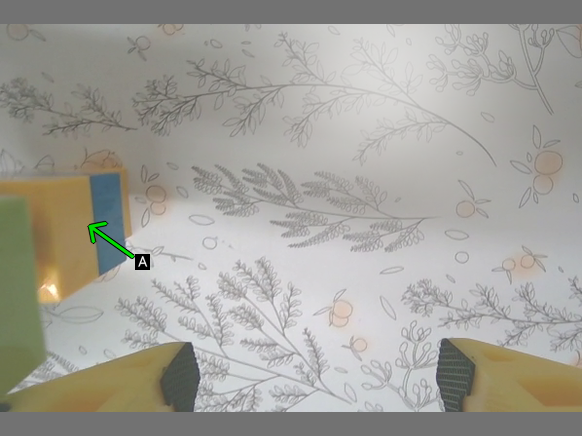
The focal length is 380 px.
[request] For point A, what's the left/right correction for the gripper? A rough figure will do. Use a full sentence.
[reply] To be in line with point A, the fingertips should slide 3 inches to the left.
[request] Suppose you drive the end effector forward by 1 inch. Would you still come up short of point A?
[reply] yes
